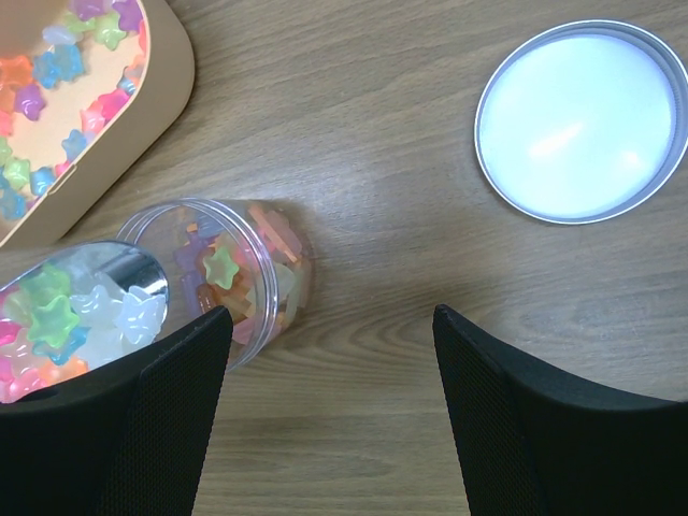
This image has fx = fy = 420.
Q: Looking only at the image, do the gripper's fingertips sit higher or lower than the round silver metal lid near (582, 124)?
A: lower
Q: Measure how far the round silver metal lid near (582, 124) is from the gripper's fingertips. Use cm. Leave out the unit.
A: 14.3
